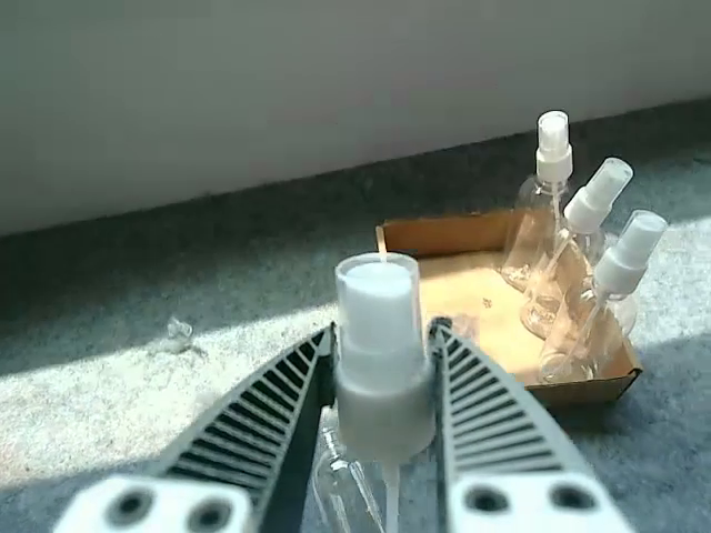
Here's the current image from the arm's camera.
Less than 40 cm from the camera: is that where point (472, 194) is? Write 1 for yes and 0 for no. 0
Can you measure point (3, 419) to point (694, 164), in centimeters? 65.3 cm.
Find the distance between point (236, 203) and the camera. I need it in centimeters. 50.6 cm.
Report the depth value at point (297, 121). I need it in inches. 19.0 in.
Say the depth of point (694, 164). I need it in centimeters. 50.9 cm.
